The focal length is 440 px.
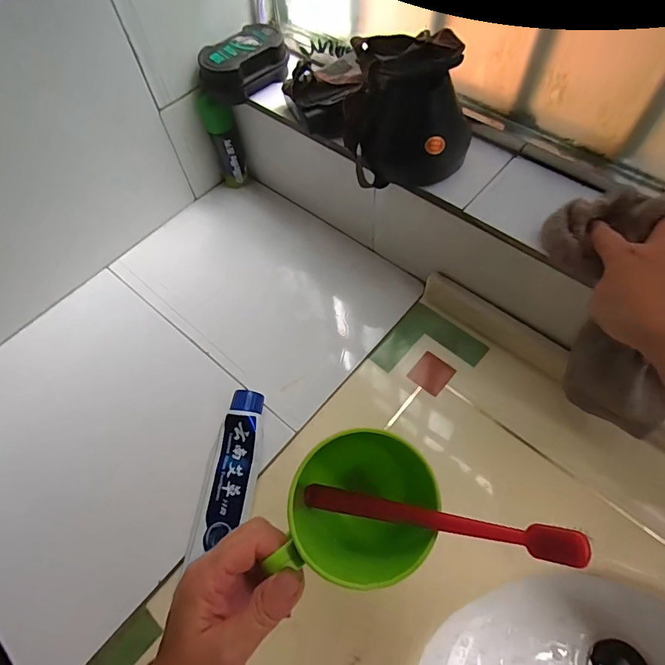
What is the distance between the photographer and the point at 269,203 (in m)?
0.629

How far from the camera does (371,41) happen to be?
389 millimetres

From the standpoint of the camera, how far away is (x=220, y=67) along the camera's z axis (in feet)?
1.587

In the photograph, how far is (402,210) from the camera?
52.5cm

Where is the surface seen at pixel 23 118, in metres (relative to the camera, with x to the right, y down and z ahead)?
(-0.320, -0.222, 0.458)

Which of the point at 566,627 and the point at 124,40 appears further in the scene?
the point at 566,627

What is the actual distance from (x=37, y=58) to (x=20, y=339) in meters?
0.306

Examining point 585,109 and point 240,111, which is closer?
point 585,109

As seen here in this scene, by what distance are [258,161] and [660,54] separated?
0.452m

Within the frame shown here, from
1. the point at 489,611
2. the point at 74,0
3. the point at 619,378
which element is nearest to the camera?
the point at 619,378

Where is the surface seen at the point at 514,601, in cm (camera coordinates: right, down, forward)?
(20.9, 30.9, 50.8)

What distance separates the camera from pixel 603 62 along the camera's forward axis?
0.353 metres

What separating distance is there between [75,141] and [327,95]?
0.298m

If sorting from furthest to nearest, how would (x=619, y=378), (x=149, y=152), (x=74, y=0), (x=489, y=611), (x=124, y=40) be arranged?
(x=149, y=152)
(x=489, y=611)
(x=124, y=40)
(x=74, y=0)
(x=619, y=378)

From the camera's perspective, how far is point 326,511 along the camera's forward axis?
318 millimetres

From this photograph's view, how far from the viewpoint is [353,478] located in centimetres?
31.5

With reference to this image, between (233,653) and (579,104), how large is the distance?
0.476 meters

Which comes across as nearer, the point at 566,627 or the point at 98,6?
the point at 98,6

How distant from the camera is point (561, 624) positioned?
0.507 meters

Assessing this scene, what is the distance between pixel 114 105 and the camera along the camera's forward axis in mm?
493

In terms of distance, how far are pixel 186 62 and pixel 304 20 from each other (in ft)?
0.524

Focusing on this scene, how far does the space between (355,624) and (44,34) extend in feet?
1.945

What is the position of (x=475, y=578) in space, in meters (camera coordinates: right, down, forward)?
(0.125, 0.217, 0.389)
